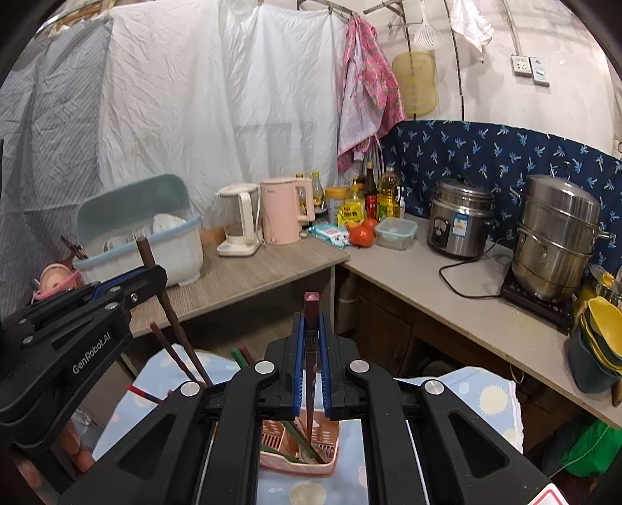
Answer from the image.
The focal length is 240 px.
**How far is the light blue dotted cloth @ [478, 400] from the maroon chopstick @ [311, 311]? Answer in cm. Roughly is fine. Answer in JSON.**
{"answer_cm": 41}

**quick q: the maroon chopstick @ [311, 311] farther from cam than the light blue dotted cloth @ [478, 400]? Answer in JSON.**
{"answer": false}

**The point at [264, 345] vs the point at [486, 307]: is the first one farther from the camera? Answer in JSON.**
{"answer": true}

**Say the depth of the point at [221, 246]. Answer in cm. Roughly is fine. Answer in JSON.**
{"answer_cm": 81}

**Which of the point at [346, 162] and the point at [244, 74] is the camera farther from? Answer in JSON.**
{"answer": "point at [346, 162]"}

